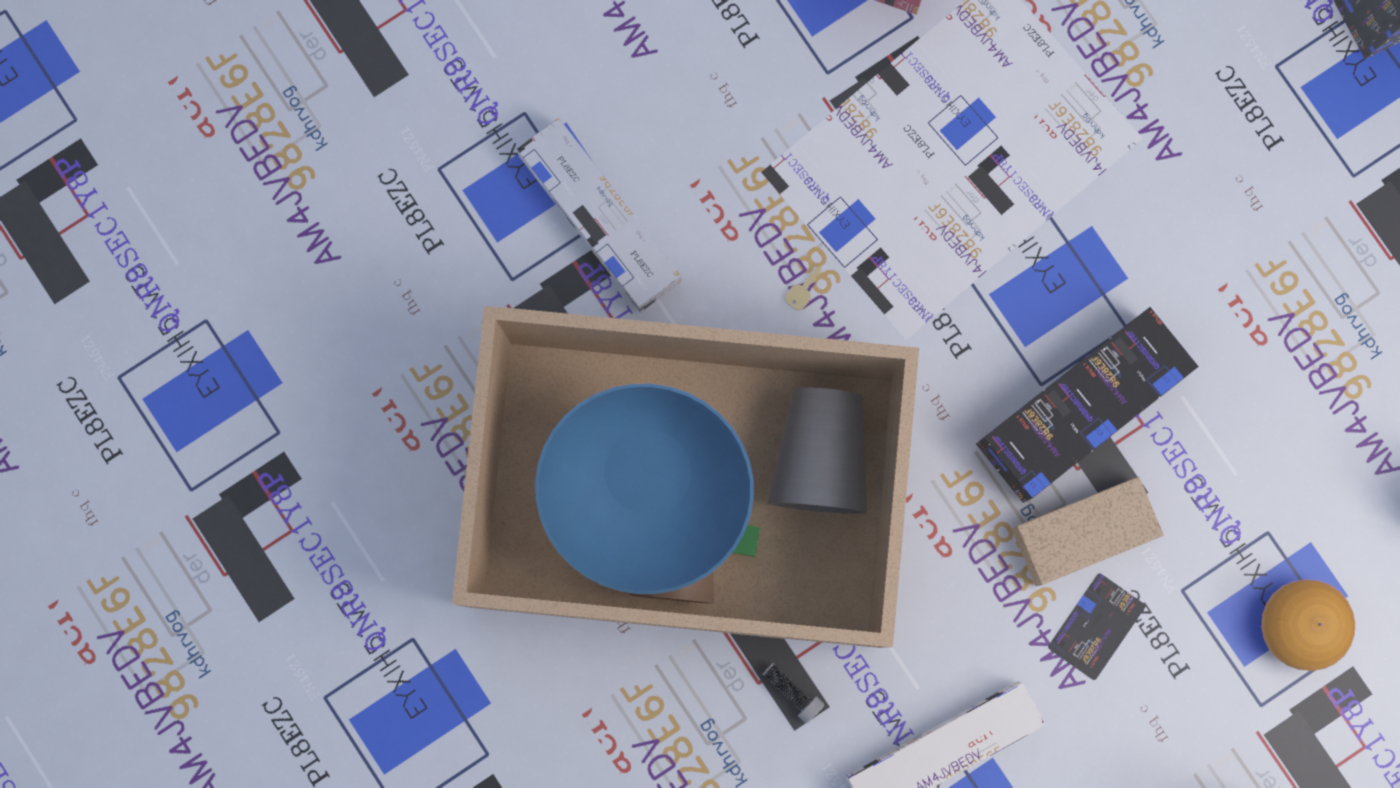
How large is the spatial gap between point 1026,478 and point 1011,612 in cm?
13.7

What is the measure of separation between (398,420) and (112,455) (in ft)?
0.883

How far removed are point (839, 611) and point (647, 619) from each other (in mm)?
241

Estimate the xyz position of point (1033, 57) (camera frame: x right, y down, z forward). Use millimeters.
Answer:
(317, -320, 2295)

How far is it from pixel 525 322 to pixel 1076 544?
54.3cm

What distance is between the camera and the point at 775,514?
7.370 feet

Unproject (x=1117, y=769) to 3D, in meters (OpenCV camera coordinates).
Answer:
(0.385, 0.346, 2.223)

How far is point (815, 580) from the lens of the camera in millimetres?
2240

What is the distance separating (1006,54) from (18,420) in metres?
0.993

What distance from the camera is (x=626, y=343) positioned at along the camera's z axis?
217.5 centimetres

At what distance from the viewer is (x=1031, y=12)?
7.544 feet

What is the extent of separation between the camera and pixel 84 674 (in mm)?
2236

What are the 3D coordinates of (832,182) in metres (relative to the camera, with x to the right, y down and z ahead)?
(0.125, -0.200, 2.283)

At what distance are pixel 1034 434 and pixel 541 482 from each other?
1.477ft

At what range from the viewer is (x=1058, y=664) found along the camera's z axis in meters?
2.234

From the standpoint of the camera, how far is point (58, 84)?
2.295 metres

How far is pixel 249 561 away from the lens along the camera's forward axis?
7.370 feet

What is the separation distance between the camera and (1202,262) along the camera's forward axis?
2273mm
